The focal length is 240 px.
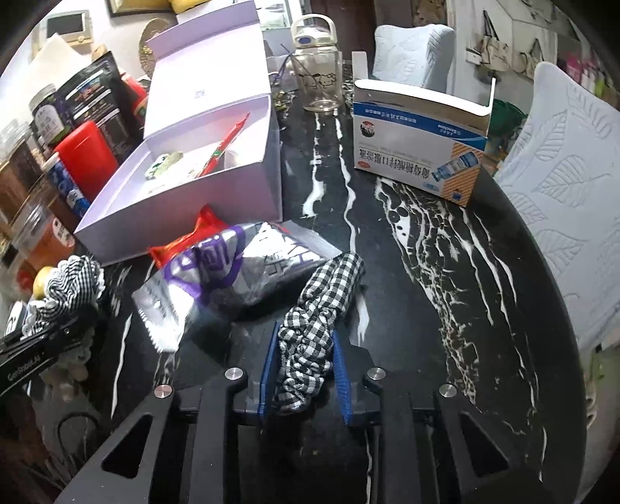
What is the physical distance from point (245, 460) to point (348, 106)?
1.576 ft

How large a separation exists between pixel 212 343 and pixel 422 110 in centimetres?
22.4

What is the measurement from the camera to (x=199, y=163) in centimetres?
27.0

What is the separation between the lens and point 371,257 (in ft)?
0.526

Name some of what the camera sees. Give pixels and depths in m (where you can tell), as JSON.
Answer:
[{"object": "red pouch", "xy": [193, 237]}, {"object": "black marble table", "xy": [445, 271], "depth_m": 0.144}, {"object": "gingham scrunchie", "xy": [317, 317], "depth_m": 0.113}, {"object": "glass jug", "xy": [316, 69]}, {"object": "silver-purple pouch", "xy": [216, 279], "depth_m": 0.123}, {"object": "blue-white carton", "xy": [419, 140], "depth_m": 0.158}]

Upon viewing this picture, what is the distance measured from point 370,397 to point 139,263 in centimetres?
23.0

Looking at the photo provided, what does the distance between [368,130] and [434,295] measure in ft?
0.484

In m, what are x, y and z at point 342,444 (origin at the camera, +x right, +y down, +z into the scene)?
(0.019, 0.091, 0.095)

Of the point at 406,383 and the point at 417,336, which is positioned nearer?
the point at 406,383

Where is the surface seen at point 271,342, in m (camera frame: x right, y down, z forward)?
(-0.014, 0.033, 0.097)

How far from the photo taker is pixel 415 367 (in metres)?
0.113

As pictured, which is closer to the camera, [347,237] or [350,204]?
[347,237]

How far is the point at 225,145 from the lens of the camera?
0.754 ft

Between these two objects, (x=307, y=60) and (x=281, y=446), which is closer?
(x=281, y=446)

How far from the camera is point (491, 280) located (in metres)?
0.133

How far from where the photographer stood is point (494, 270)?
5.37 inches

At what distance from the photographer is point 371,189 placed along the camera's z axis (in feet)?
0.667

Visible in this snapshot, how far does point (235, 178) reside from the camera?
15.6 centimetres
